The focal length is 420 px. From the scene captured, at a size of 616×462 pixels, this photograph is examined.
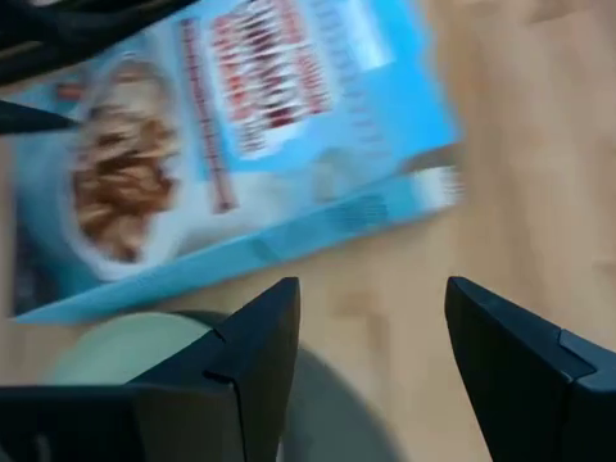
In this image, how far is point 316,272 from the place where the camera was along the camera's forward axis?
30.6 cm

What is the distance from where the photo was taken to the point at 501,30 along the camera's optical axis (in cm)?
32.2

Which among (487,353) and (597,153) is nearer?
(487,353)

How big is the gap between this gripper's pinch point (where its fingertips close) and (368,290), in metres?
0.184

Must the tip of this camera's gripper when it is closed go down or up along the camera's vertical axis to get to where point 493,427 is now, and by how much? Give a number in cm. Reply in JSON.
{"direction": "down", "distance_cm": 2.0}

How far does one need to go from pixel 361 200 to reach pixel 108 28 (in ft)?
1.109

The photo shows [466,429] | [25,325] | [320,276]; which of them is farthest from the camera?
[25,325]

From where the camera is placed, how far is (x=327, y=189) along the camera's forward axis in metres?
0.267

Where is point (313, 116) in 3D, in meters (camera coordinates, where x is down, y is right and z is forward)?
(-0.075, 0.004, 0.278)

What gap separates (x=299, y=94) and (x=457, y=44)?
0.473 ft

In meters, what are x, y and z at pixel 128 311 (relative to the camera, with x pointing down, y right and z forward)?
(0.062, -0.138, 0.341)

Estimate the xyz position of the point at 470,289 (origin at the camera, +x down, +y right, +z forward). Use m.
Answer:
(0.014, 0.038, 0.097)

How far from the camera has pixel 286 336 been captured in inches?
3.53

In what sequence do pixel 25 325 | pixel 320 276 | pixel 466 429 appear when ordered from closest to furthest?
1. pixel 466 429
2. pixel 320 276
3. pixel 25 325

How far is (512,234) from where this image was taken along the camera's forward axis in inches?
10.64

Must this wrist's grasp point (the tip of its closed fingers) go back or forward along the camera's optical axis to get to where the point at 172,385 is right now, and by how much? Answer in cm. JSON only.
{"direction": "back", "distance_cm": 4.8}

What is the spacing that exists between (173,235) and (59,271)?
9.6 centimetres

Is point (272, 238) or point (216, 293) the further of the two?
point (216, 293)

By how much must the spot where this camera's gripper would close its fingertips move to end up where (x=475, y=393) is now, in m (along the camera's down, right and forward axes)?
(0.016, 0.017, -0.019)

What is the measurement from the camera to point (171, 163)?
0.302 meters

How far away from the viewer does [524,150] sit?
28.5cm

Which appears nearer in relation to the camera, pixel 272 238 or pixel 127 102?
pixel 272 238

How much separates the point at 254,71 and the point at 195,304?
176 mm

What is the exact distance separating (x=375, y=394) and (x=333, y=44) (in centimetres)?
23.3

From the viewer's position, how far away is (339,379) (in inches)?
10.89

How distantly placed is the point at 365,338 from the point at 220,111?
0.185 meters

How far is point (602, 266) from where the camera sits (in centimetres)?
24.7
